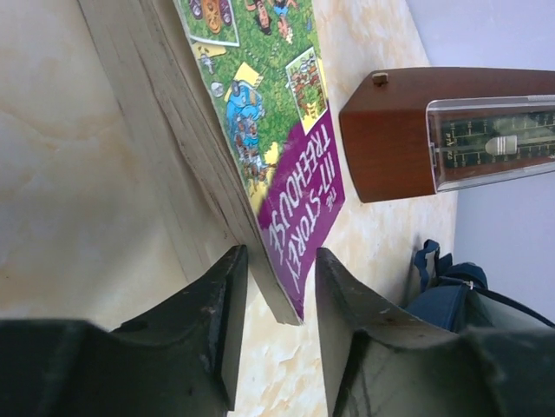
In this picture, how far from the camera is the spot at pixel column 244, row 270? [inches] 5.4
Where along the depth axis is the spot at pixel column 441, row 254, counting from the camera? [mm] 696
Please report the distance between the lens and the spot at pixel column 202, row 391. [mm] 66
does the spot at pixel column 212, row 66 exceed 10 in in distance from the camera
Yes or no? no
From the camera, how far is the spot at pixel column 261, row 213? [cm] 15.5
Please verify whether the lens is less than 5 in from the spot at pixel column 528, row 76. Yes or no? no
